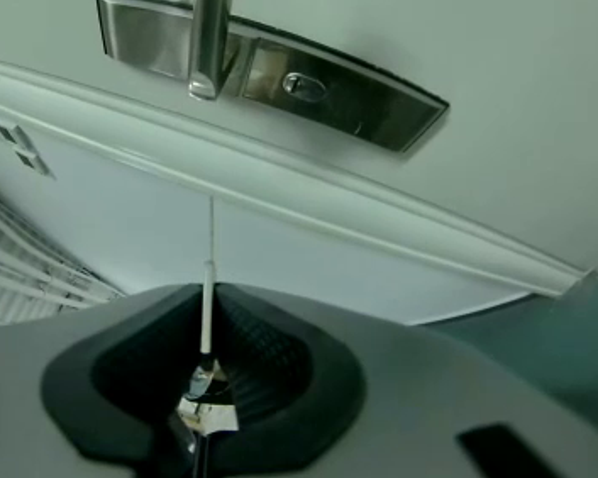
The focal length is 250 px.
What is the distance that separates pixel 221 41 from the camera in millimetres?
112

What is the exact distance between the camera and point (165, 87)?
0.645 feet

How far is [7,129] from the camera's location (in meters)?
0.255

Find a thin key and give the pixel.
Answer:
[209, 270]

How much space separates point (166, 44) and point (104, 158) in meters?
0.281

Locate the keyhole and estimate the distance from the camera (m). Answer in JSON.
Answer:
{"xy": [304, 85], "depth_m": 0.184}

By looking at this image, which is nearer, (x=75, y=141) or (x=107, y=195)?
(x=75, y=141)

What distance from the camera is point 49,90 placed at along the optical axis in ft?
0.612

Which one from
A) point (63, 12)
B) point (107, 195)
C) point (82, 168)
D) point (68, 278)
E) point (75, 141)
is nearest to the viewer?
point (63, 12)

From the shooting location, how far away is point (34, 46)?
0.415ft

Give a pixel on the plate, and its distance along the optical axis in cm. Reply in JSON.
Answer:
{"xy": [344, 88], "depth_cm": 18.6}

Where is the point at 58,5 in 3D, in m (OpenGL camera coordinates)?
(-0.208, 0.205, -0.096)

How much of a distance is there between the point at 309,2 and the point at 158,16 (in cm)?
11.6

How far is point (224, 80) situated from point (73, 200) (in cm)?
68.9

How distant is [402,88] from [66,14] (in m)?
0.316

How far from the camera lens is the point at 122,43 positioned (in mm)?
140

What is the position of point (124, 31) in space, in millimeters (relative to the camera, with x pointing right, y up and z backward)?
(-137, 170, -130)

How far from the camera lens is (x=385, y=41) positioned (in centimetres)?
15.6

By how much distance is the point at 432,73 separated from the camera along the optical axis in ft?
0.579

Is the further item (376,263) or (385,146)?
(376,263)
